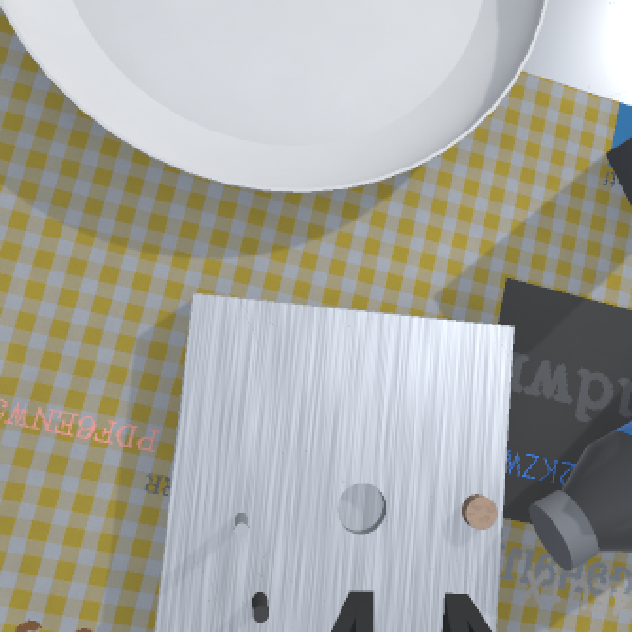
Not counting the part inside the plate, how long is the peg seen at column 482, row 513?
~0.7 cm
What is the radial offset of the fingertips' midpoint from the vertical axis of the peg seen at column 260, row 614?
~4.8 cm
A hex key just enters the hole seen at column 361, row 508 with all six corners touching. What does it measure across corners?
~2.1 cm
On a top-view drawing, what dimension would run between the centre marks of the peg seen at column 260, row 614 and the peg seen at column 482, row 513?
~9.7 cm
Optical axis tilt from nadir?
~8°
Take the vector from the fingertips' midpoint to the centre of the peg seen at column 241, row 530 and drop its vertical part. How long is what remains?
~3.2 cm
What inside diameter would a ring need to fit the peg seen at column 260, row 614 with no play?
~0.6 cm
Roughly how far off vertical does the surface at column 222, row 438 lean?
~90°
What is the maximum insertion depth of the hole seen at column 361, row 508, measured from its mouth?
~0.7 cm
